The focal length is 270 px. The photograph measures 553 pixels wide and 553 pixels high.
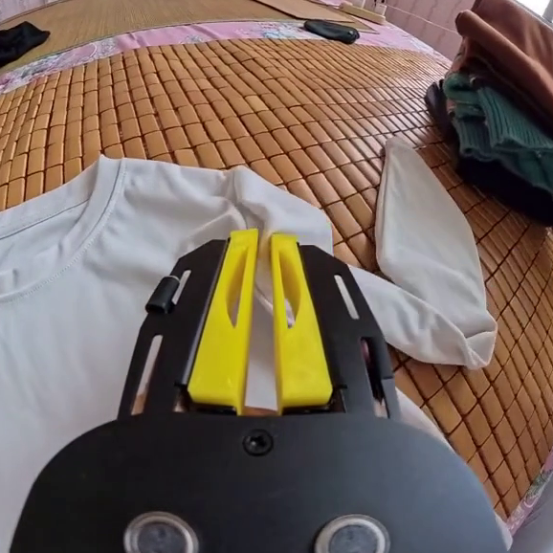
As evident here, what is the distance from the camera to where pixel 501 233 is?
310mm

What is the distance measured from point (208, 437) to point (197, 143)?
29.8cm

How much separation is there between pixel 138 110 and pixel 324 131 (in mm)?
256

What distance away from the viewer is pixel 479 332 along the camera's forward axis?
22.8cm

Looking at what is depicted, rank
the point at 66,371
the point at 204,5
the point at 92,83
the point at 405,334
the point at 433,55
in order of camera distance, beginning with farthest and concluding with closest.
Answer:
1. the point at 433,55
2. the point at 204,5
3. the point at 92,83
4. the point at 405,334
5. the point at 66,371

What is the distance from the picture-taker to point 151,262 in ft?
0.69

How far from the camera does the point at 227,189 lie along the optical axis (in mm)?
247

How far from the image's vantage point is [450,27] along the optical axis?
3.014 feet

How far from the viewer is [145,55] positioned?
0.34m

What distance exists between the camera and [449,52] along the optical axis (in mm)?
1034

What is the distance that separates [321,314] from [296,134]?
296mm

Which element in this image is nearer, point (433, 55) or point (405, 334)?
point (405, 334)

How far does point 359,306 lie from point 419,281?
0.639 feet

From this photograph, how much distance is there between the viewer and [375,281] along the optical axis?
0.24m

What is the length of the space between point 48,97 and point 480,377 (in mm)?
694

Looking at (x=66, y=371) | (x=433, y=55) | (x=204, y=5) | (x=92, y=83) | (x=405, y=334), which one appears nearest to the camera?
(x=66, y=371)

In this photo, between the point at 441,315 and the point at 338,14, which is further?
the point at 338,14

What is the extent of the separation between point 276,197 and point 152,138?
0.553 ft

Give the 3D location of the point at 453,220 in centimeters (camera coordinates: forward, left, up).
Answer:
(29.1, -22.4, 6.2)

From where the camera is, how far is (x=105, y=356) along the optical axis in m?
0.18

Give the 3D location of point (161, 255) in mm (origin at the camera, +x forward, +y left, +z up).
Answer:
(214, 97, 15)

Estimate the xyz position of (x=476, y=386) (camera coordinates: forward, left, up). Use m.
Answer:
(0.216, -0.197, -0.116)
